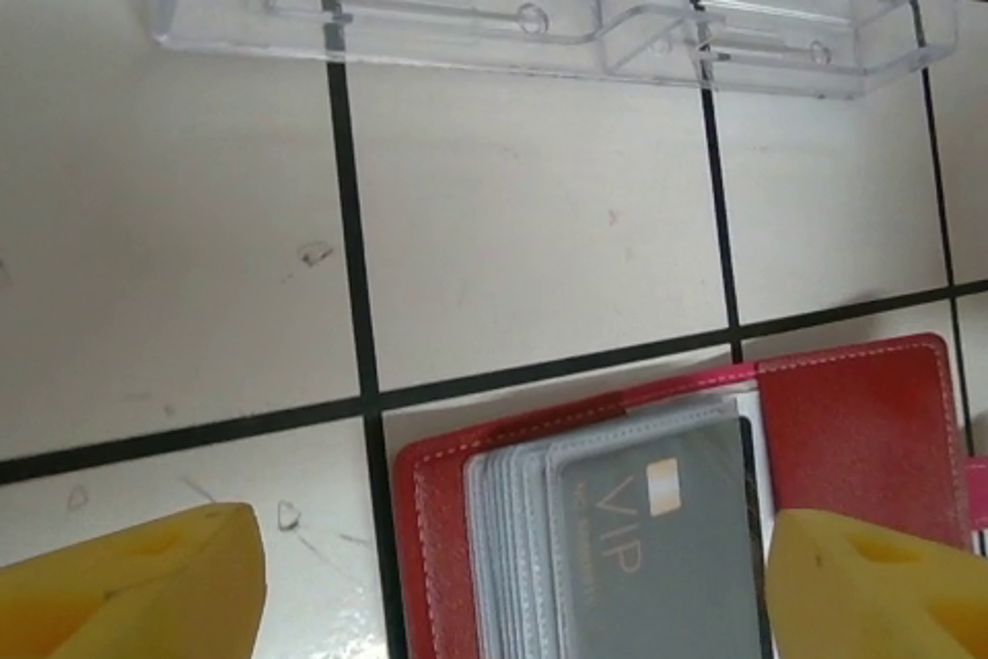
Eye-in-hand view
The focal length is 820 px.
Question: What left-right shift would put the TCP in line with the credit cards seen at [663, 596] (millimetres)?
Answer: My estimate is 33mm to the right.

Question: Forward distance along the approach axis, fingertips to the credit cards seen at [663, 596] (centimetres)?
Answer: 5.6cm along the approach axis.

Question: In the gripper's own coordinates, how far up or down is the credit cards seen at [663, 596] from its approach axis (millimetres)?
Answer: Shift 74mm down.

